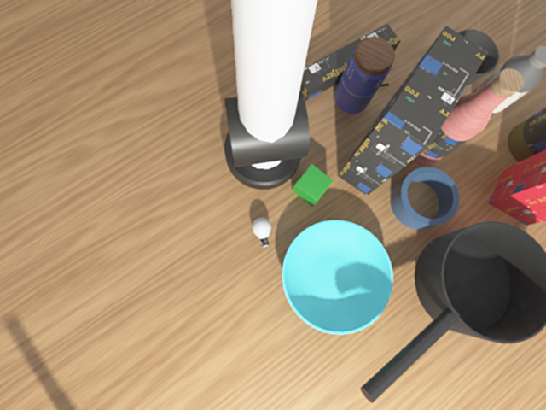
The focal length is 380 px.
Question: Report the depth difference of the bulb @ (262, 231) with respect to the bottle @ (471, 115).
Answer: 0.086 m.

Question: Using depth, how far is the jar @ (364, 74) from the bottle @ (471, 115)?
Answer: 0.159 m.

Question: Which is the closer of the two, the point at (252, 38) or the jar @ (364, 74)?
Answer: The point at (252, 38).

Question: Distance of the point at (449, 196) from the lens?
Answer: 0.620 m.

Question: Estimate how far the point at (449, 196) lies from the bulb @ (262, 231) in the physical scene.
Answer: 0.312 m.

